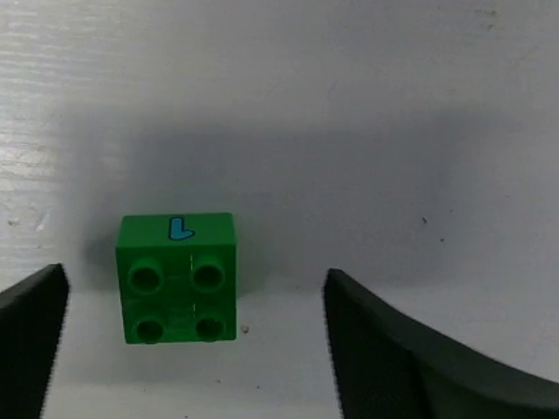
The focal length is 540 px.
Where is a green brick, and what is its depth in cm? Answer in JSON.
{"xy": [176, 278], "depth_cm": 14.1}
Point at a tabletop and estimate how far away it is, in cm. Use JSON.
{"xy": [397, 43], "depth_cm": 13.7}
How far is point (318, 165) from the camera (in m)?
0.15
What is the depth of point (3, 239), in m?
0.16
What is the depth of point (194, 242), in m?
0.14
